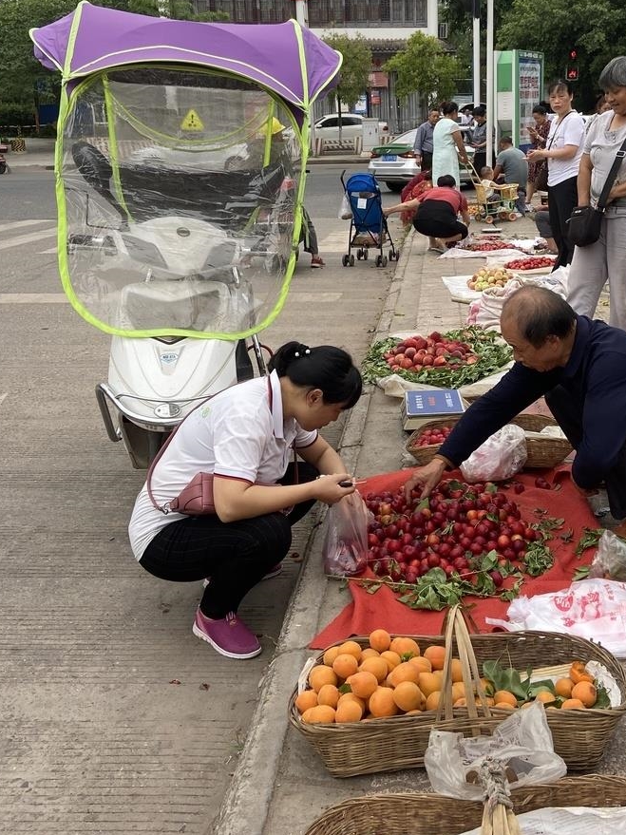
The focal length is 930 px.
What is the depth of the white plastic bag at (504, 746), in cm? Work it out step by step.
Endpoints: (427, 773), (552, 740)
True span ≈ 33.2 cm
Apparent span = sqrt((552 - 427)^2 + (773 - 740)^2) = 129 px
Depth = focal length * true span / apparent span = 930 * 33.2 / 129 = 239.3 cm
